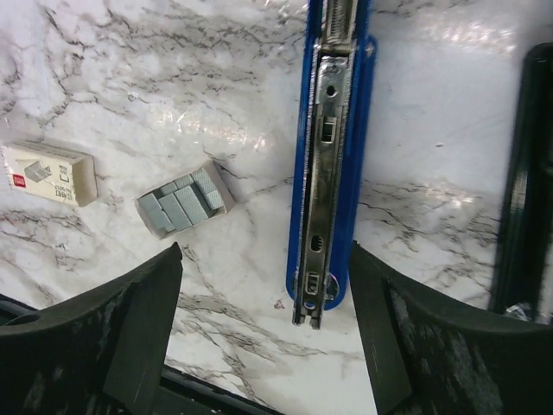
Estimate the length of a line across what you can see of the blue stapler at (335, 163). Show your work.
Real size ~ 3.3 cm
Endpoints: (296, 159), (361, 166)
Apparent size = sqrt((361 - 296)**2 + (166 - 159)**2) = 65 px
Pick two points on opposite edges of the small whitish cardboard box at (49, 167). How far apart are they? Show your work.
Real size ~ 3.4 cm
Endpoints: (43, 196), (55, 146)
Apparent size = sqrt((55 - 43)**2 + (196 - 146)**2) = 51 px
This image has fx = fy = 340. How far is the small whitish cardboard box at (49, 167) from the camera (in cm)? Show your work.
Depth = focal length * real size / apparent size = 340 * 3.4 / 51 = 22.7 cm
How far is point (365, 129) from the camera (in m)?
0.162
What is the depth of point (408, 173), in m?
0.168
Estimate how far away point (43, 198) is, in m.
0.242
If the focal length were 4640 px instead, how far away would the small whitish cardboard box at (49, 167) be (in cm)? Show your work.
Depth = focal length * real size / apparent size = 4640 * 3.4 / 51 = 309.3 cm
